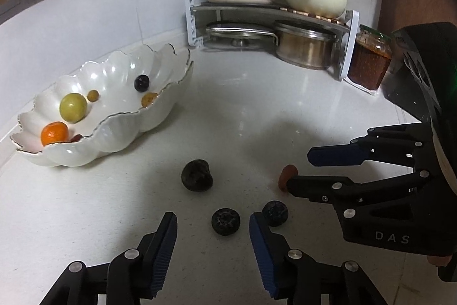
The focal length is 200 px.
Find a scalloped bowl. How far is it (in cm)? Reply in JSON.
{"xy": [163, 108], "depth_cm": 19.3}
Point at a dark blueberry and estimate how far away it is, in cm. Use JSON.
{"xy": [225, 221], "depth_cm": 14.5}
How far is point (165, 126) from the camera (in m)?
0.246
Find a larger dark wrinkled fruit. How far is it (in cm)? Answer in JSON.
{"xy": [197, 175], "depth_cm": 16.6}
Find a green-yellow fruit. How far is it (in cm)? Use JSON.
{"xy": [73, 107], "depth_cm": 23.5}
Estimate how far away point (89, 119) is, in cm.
26.1
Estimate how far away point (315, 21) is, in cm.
27.2
